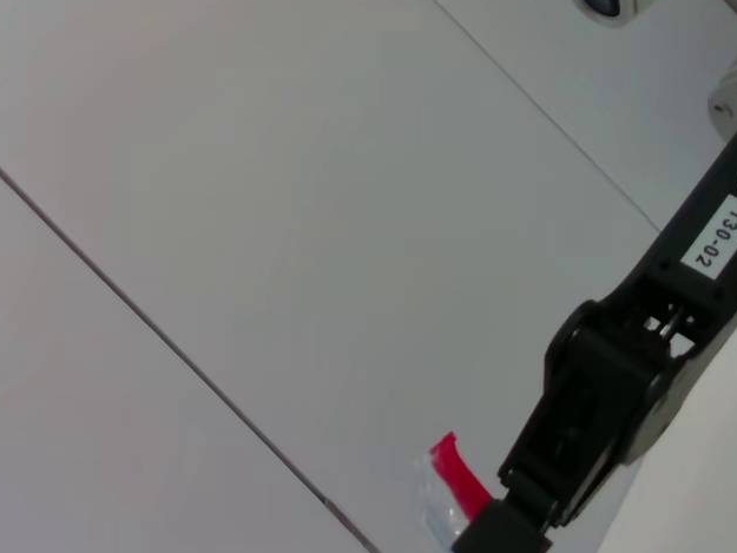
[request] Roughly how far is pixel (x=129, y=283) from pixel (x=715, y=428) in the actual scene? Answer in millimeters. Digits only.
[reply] 410
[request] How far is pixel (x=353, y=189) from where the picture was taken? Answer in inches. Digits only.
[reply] 19.1
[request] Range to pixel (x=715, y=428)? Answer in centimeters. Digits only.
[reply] 51.7
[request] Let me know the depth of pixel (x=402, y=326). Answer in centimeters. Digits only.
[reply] 46.5
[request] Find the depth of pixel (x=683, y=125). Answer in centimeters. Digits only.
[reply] 65.2
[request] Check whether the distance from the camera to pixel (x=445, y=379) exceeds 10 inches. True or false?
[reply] True.
